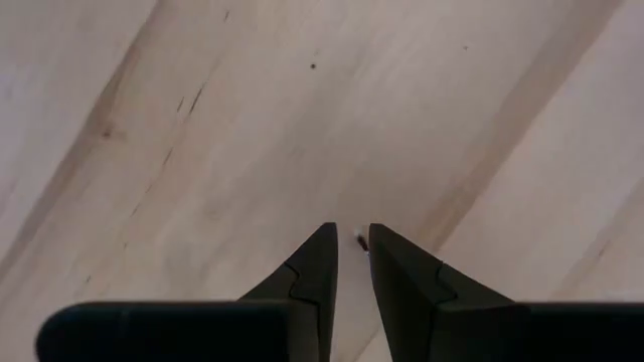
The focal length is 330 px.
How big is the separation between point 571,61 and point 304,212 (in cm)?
11.3

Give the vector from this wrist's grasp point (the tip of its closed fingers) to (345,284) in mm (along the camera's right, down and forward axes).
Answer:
(-2, 20, 16)

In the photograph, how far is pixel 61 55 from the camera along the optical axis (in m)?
0.118

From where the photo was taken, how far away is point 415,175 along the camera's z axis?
122 mm

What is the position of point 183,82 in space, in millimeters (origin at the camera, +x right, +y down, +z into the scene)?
(-52, -37, 119)

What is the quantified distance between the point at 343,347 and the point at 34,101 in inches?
5.90

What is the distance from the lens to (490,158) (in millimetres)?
121

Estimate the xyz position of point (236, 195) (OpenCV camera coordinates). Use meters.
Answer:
(-0.033, 0.004, 0.123)

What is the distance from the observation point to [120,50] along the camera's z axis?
4.64 inches

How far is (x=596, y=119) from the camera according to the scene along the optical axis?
120mm

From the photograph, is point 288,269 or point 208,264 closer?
point 288,269

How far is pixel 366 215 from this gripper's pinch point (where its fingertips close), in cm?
1.7

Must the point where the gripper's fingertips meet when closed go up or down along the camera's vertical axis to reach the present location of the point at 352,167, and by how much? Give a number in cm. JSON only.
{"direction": "up", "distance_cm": 2.5}

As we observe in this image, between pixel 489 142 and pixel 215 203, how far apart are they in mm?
105

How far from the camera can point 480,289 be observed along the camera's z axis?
2.49 inches

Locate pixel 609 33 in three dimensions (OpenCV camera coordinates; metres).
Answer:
(0.104, -0.055, 0.117)

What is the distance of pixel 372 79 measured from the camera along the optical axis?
4.68 inches

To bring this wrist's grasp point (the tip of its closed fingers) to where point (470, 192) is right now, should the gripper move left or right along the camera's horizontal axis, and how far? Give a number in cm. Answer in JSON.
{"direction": "right", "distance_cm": 4.5}

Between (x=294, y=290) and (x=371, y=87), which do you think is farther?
(x=371, y=87)

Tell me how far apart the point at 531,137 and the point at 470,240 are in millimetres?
45

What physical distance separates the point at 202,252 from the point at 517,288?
4.85 inches

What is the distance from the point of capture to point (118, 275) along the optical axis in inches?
4.95

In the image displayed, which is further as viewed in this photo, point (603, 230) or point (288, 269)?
point (603, 230)

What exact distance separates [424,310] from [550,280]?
0.314 ft

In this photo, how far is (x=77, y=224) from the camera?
12.4cm
